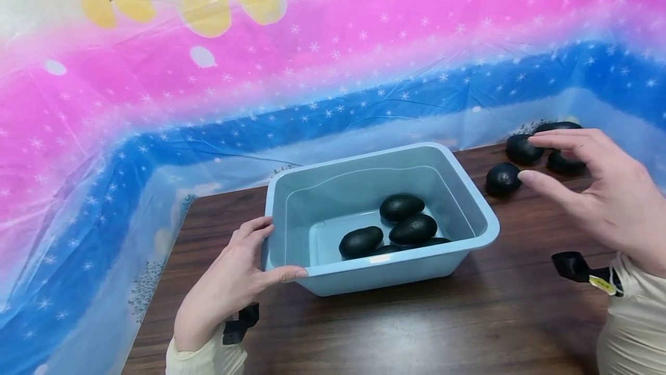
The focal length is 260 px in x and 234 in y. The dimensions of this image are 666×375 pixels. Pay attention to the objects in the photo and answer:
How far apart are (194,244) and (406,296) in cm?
49.4

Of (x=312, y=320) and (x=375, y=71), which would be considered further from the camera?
(x=375, y=71)

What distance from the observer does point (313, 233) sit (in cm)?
57.3

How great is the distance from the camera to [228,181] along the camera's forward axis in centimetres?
69.9

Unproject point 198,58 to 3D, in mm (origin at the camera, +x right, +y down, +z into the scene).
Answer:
(-249, -260, 466)

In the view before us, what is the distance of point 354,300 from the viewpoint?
1.547 feet

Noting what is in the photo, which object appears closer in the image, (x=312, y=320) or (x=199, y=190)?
(x=312, y=320)

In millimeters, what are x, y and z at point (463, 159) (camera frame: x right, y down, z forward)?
(297, -78, 617)

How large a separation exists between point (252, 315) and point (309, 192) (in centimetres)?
30.8

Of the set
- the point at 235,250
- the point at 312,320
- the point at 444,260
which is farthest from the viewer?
the point at 312,320

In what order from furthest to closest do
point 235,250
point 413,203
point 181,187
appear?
point 181,187 → point 413,203 → point 235,250

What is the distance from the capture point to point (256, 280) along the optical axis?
11.69 inches

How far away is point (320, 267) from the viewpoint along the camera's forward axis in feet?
1.08

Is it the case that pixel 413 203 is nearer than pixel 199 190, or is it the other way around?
pixel 413 203

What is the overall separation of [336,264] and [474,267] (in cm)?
28.9

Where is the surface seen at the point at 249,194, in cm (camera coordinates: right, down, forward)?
(-24.0, 1.6, 70.7)

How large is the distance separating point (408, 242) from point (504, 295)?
0.18 metres

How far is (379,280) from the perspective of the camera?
0.42 meters

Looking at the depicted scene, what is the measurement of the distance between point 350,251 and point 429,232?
0.487 feet

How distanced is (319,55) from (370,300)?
0.51 m

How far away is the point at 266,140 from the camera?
616mm

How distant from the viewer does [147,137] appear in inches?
23.36

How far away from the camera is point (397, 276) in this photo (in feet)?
1.35
